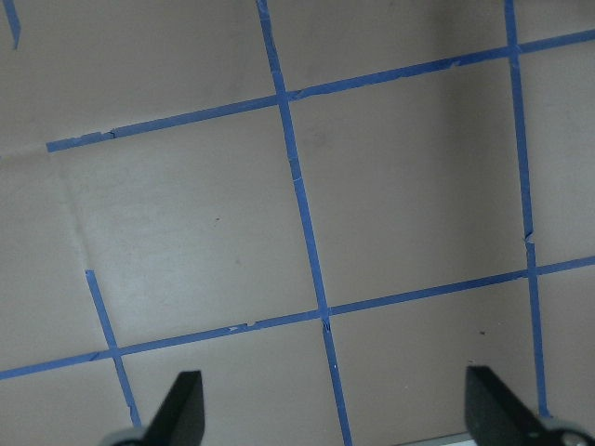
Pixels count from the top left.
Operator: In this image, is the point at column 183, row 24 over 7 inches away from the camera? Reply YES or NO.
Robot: YES
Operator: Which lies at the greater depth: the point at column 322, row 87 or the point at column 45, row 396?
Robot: the point at column 45, row 396
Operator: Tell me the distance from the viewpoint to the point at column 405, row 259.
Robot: 18.9 inches
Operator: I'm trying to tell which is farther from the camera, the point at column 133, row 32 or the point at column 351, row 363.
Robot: the point at column 351, row 363
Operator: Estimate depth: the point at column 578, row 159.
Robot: 18.0 inches
